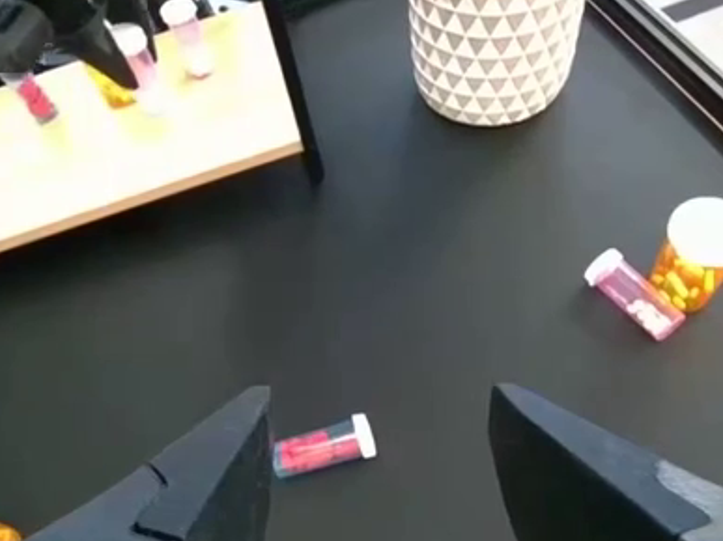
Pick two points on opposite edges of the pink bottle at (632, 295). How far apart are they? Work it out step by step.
Actual size ≈ 6.5 cm
Edge pixels: (595, 259), (670, 332)
Apparent size = √((670 − 595)² + (332 − 259)²) = 105 px
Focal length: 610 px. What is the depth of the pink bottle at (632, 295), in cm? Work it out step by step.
Depth = focal length × actual size ÷ apparent size = 610 × 6.5 ÷ 105 = 37.8 cm
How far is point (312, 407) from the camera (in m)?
0.407
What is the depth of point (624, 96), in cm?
49.2
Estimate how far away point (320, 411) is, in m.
0.405
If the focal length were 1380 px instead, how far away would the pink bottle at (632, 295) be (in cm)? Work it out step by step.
Depth = focal length × actual size ÷ apparent size = 1380 × 6.5 ÷ 105 = 85.4 cm
